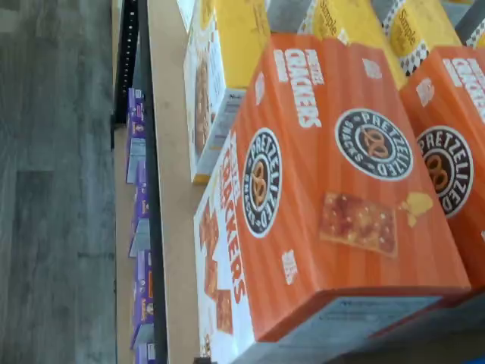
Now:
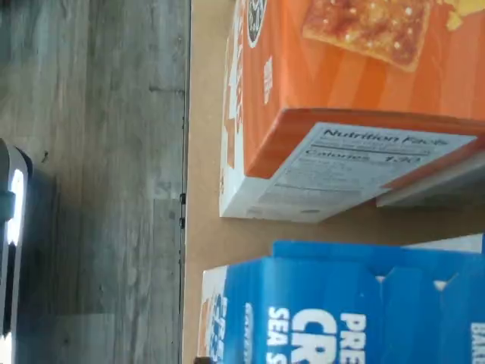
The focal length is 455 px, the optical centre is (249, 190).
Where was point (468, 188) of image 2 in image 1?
[418, 330]
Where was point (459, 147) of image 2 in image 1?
[429, 304]
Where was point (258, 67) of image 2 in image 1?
[272, 254]
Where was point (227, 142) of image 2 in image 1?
[215, 309]
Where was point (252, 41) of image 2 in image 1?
[257, 232]
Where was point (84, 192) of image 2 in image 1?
out of view
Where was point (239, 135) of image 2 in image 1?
[240, 305]
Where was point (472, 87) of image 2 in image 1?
[434, 264]
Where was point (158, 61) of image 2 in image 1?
[87, 228]
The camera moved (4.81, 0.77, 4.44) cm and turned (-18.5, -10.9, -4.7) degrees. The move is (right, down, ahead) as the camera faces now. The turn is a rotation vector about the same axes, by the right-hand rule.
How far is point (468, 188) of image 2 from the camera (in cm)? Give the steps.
In image 1: (418, 330)
Lens distortion: small
Corrected for the turn = (418, 330) rotated by (18.5, 10.9, 4.7) degrees = (507, 202)
Parallax in x = 507 - 468 = 39 px
Pixels from centre = 507 - 249 = 258 px
Depth = (focal length · move right - pixels from centre · move ahead) / parallax = (455 · 4.81 - 258 · 4.44) / 39 = (2188.55 - 1145.52) / 39 = 1043.03 / 39 = 26.7 cm
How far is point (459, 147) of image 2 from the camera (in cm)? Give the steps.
In image 1: (429, 304)
Lens distortion: small
Corrected for the turn = (429, 304) rotated by (18.5, 10.9, 4.7) degrees = (526, 177)
Parallax in x = 526 - 459 = 67 px
Pixels from centre = 526 - 249 = 277 px
Depth = (focal length · move right - pixels from centre · move ahead) / parallax = (455 · 4.81 - 277 · 4.44) / 67 = (2188.55 - 1229.88) / 67 = 958.67 / 67 = 14.3 cm
